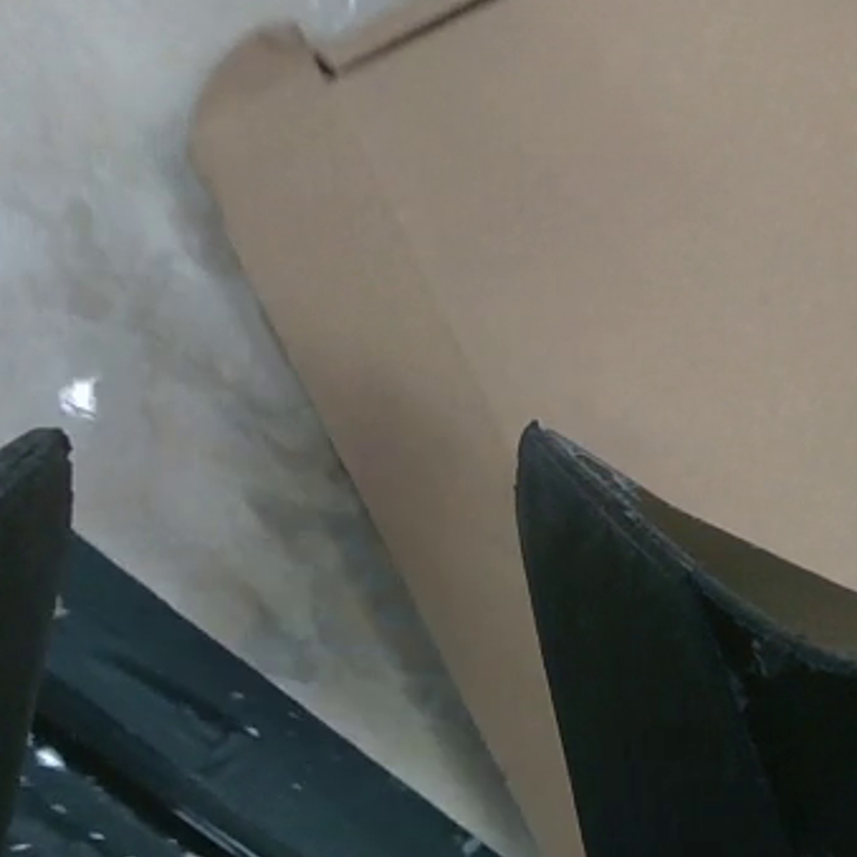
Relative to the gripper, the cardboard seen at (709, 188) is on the right.
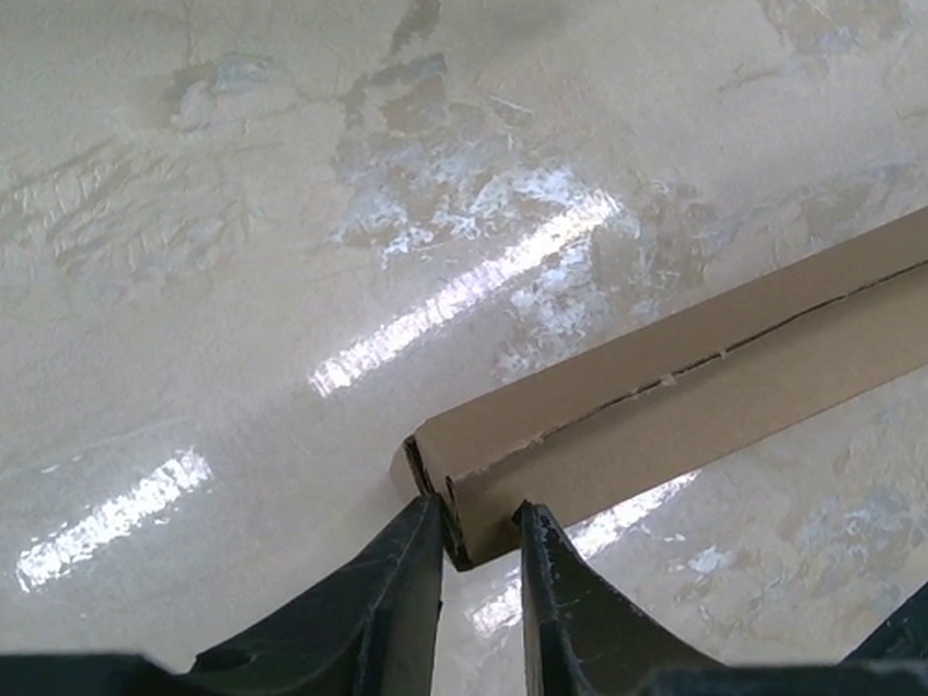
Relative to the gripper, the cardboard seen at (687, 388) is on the right.
